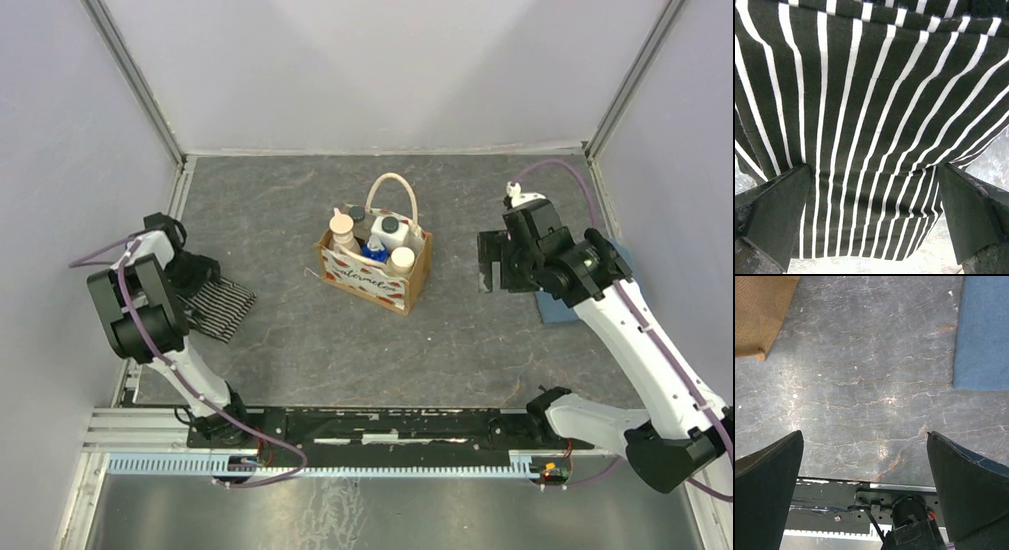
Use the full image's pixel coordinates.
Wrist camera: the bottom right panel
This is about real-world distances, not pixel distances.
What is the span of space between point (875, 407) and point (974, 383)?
159 millimetres

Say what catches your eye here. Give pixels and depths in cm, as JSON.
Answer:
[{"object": "blue cloth", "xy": [1004, 333], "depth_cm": 32.2}]

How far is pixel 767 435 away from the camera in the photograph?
0.385 m

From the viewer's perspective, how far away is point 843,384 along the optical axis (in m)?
0.364

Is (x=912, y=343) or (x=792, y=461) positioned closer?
(x=792, y=461)

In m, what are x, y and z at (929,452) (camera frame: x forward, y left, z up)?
(0.143, -0.037, -0.025)

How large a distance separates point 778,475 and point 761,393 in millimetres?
300

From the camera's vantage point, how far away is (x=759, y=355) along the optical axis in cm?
34.3

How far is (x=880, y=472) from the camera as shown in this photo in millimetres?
407

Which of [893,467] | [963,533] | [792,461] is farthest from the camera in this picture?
[893,467]

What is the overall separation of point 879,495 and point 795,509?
6.51 inches

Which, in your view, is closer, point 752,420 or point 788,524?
point 752,420

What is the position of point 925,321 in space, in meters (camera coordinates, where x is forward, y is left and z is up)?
(0.340, -0.082, 0.140)

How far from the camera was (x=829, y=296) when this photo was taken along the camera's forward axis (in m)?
0.329

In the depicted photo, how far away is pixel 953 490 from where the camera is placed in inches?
4.17

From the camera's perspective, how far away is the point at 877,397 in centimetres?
37.0

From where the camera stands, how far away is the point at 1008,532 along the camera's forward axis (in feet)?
0.225

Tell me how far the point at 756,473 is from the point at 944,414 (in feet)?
1.113
